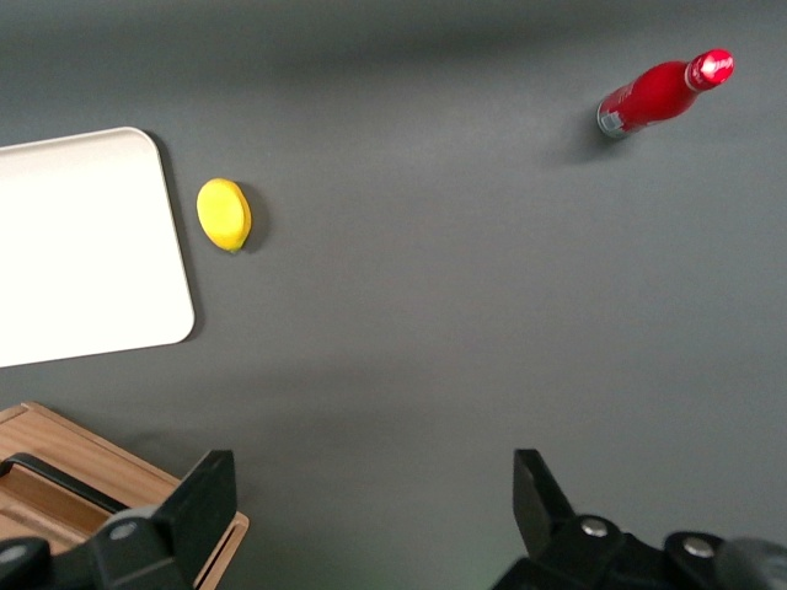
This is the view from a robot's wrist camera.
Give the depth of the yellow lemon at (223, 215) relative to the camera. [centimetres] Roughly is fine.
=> 55cm.
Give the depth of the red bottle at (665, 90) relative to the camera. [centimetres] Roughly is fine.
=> 43cm.
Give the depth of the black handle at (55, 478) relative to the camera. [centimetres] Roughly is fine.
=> 51cm.
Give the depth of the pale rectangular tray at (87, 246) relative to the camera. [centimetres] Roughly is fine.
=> 60cm.
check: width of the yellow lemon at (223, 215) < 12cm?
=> Yes.
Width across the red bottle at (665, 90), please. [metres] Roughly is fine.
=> 0.05m.
